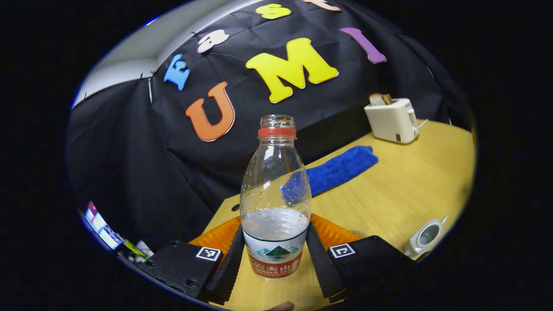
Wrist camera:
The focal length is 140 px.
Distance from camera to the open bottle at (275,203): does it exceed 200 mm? nope
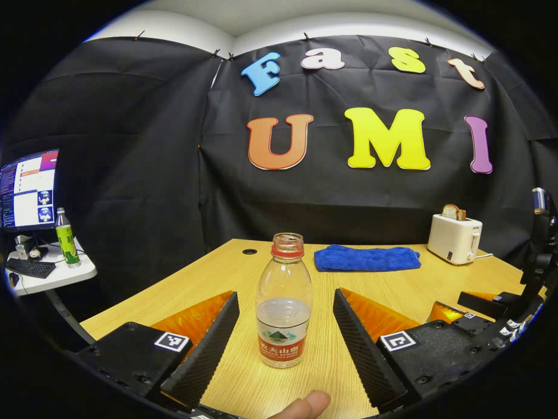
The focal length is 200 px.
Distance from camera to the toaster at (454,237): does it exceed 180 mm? yep
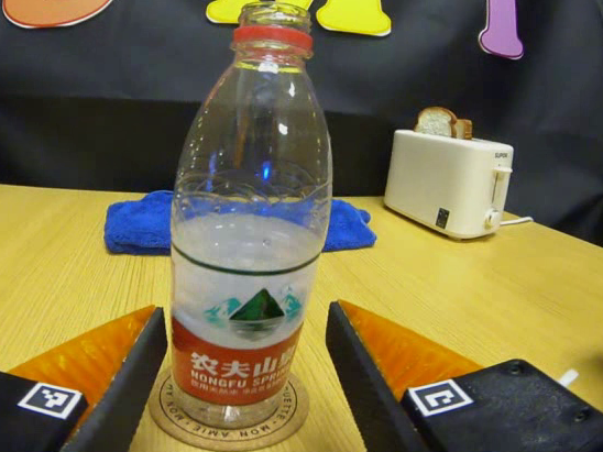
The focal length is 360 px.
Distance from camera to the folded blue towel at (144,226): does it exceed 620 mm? nope
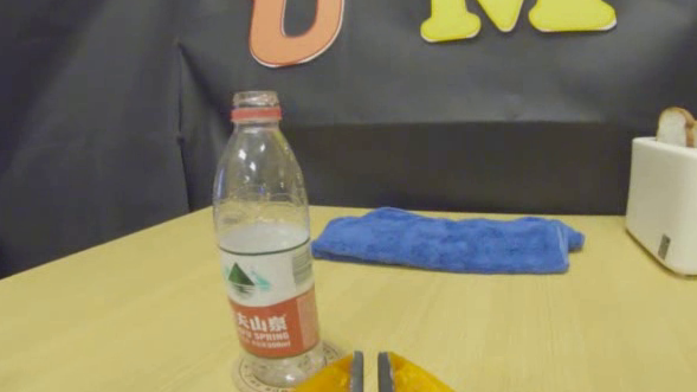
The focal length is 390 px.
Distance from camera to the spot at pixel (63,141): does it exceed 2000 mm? nope
